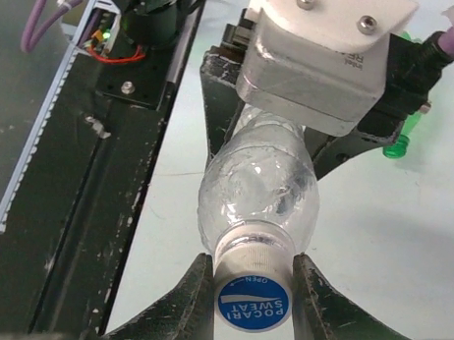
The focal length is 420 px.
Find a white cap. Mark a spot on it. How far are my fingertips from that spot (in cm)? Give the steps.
Where the fingertips would meet: pixel (254, 263), depth ≈ 14.9 cm
White cap: pixel (255, 252), depth ≈ 13.7 cm
Forward = object depth - fingertip depth = 13.7 - 14.9 = -1.2 cm
Right of the fingertips ≈ 0.0 cm
Down from the fingertips ≈ -0.5 cm
Straight-line distance = sqrt(forward^2 + right^2 + down^2) = sqrt((-1.2)^2 + 0.0^2 + (-0.5)^2) = 1.3 cm
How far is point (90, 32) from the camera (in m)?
0.50
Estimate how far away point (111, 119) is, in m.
0.47
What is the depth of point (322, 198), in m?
0.49
